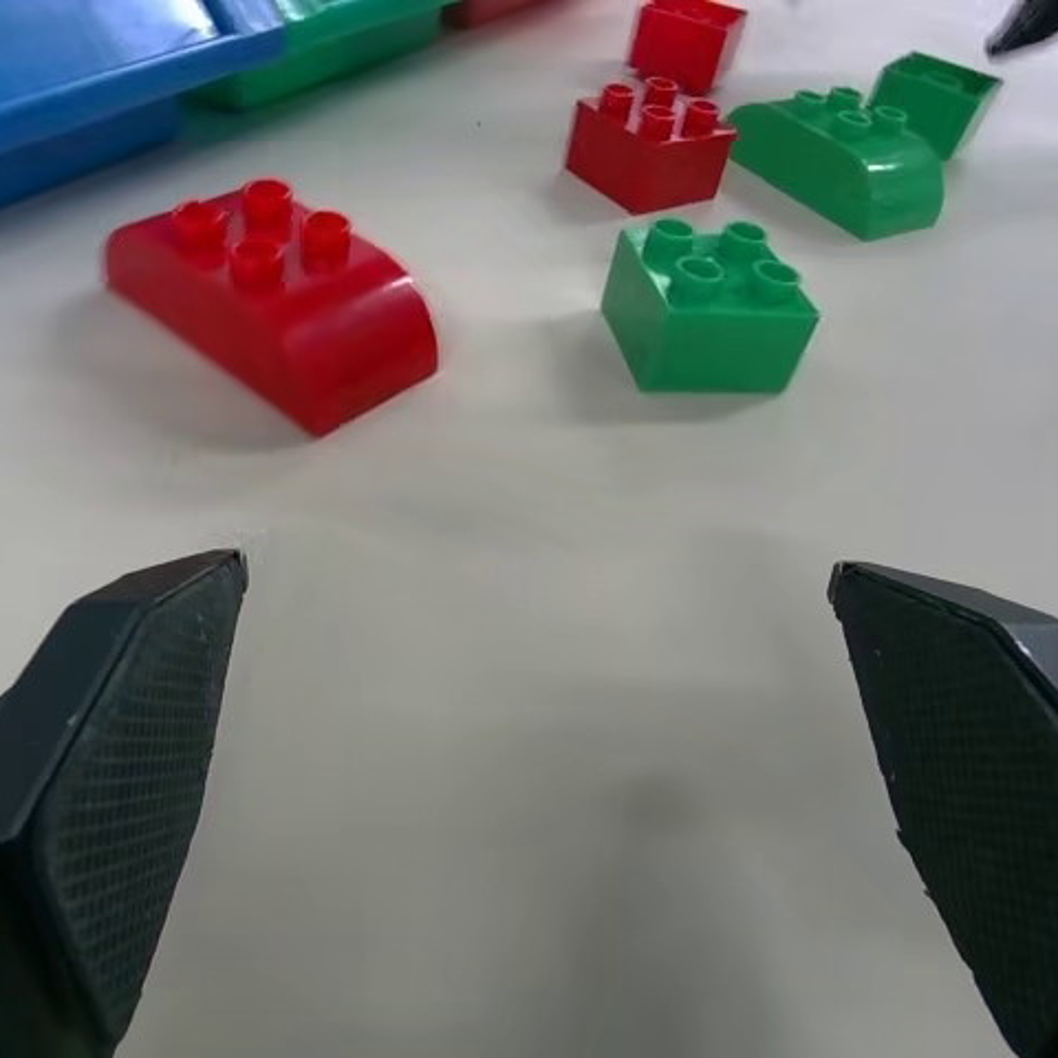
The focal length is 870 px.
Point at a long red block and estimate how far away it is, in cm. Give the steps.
Pixel: (272, 300)
Edge pixels: (172, 212), (412, 387)
Size in pixels = sqrt((412 - 172)**2 + (387 - 212)**2) = 297 px
True size ~ 5.2 cm
Depth = focal length * true size / size in pixels = 870 * 5.2 / 297 = 15.2 cm
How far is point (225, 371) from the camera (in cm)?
15.4
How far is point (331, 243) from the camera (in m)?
0.152
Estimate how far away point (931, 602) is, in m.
0.081
